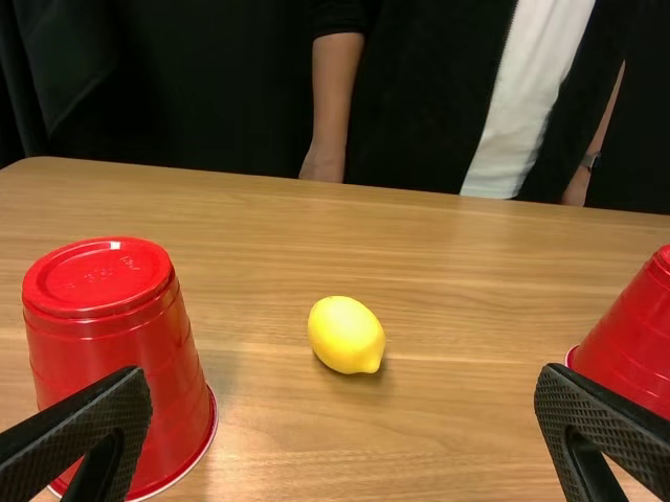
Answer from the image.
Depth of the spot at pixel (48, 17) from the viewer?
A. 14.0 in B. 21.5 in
B. 21.5 in
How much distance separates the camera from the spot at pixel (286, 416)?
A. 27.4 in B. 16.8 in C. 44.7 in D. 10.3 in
D. 10.3 in
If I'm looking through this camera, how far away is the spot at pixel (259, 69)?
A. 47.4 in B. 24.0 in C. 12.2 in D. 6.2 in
B. 24.0 in
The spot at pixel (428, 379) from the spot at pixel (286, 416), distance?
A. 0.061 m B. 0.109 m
B. 0.109 m
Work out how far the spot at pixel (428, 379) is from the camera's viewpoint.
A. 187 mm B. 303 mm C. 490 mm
B. 303 mm
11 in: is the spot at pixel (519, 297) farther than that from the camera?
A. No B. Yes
B. Yes
